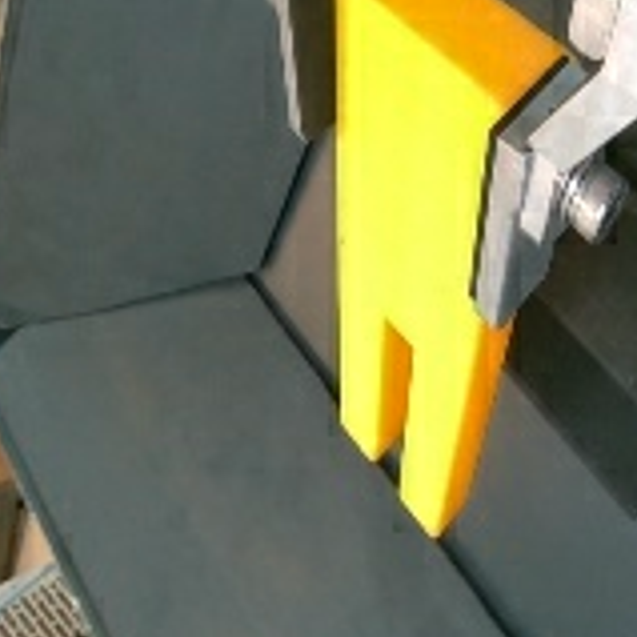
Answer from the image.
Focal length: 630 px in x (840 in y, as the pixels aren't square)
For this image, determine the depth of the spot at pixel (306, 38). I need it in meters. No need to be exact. The estimated depth of the spot at pixel (306, 38) from the camera is 0.14 m.
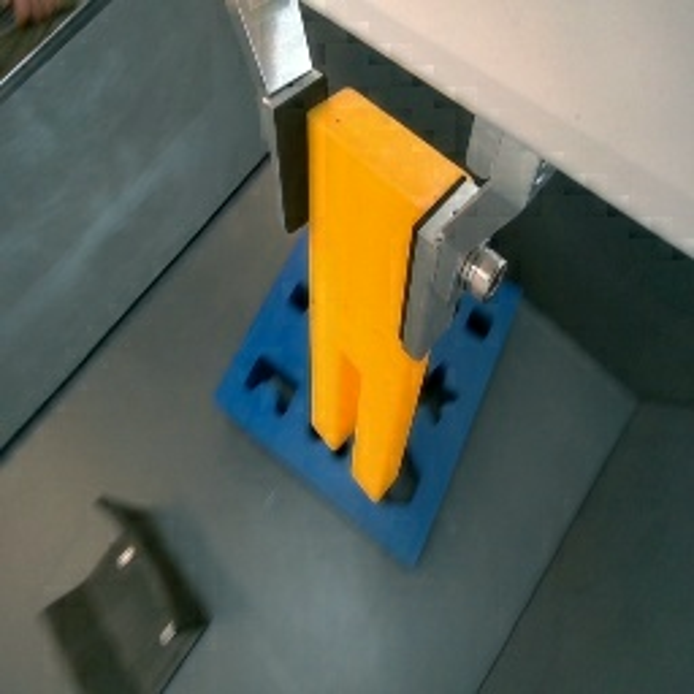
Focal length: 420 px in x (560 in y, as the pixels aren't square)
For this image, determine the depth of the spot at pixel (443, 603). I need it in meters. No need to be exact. The estimated depth of the spot at pixel (443, 603) from the camera is 0.40 m.
